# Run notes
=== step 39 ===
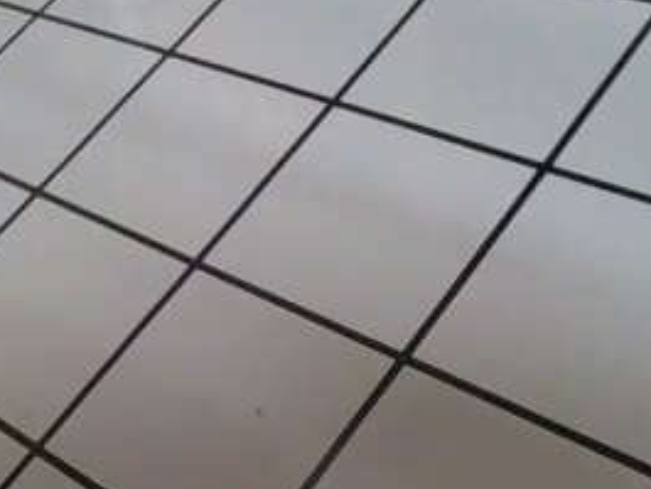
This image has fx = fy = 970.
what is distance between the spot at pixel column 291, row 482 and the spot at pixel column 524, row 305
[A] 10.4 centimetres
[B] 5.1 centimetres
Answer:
A
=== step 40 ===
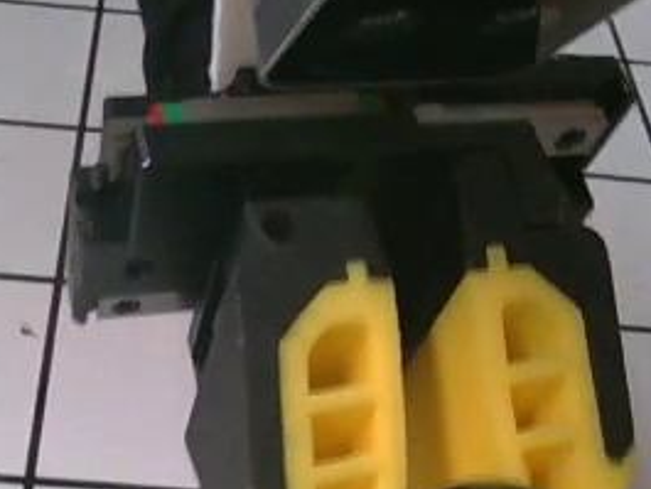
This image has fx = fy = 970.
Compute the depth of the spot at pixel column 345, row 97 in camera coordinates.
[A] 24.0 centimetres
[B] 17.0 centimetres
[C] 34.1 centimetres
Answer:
B
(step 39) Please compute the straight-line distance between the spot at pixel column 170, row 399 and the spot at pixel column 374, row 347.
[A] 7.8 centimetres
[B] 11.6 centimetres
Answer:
A
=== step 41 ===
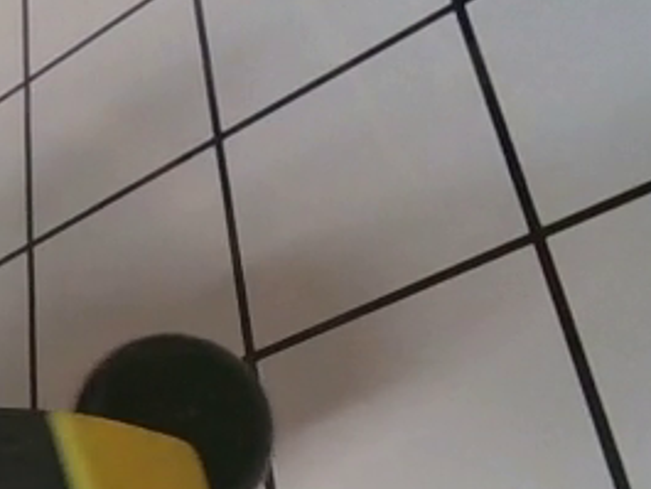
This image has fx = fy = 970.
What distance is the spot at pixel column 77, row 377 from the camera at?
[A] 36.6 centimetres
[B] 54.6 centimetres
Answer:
A
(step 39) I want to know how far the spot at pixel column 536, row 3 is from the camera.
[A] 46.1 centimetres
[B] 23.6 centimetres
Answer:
A
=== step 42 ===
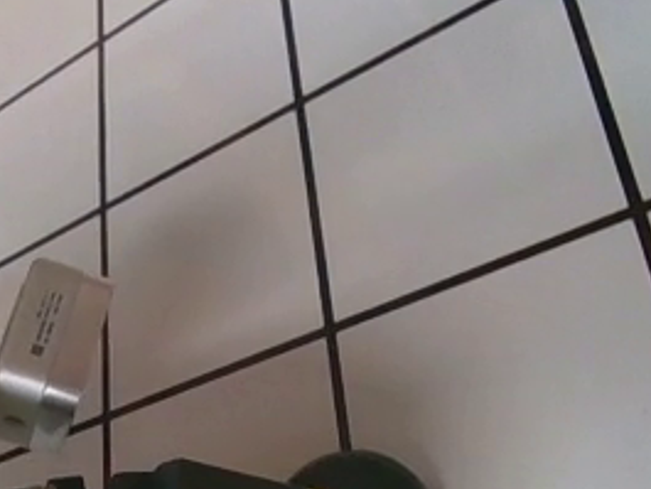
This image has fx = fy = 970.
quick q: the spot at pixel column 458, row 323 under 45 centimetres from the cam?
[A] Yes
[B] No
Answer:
A
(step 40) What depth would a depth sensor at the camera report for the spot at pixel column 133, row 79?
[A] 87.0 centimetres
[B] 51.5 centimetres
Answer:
B
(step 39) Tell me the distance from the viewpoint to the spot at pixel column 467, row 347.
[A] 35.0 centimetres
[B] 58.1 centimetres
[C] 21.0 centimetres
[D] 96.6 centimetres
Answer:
A
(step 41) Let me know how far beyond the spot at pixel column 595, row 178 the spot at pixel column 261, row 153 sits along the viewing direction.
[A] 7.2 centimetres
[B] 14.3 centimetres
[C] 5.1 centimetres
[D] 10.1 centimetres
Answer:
A
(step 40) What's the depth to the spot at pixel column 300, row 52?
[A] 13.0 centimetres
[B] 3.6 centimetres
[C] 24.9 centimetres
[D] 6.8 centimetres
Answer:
A
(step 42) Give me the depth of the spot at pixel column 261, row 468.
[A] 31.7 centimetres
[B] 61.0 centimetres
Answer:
A
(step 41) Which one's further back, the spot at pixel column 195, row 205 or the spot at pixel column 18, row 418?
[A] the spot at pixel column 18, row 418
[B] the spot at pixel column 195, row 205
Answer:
B
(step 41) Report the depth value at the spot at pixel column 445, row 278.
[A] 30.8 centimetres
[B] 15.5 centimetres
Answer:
A
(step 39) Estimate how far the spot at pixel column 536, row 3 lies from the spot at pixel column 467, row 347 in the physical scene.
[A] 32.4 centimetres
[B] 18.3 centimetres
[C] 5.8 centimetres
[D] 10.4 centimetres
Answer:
B
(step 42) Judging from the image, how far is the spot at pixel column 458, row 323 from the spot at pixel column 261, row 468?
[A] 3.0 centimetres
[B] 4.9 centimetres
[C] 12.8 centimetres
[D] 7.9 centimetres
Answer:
D
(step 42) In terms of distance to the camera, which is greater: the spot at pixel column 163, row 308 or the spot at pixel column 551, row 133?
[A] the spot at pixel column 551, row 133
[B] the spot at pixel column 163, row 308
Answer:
B
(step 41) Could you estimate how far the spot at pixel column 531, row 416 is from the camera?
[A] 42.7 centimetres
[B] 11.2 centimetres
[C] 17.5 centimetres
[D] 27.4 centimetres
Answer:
D
